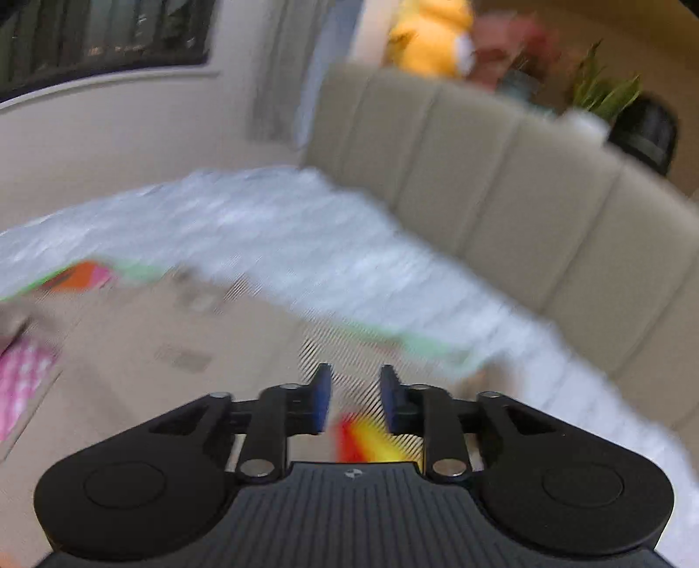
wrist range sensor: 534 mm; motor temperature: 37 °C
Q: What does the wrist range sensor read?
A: 534 mm
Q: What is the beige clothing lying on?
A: A white bedspread
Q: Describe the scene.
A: A black two-fingered gripper reaches over a bed with a white cover, where beige clothing and some colourful pieces of fabric are spread out. Behind it is a beige padded headboard, with a yellow-orange plush-like item and a green plant beyond. A window and a curtain are at the upper left.
Q: What is the distance between the camera and the beige garment at (184, 350)?
A: Roughly 27 cm.
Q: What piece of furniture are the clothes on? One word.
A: Bed
Q: Please identify which of the point at (79, 275) and the point at (161, 328) is nearest the camera.
A: The point at (161, 328).
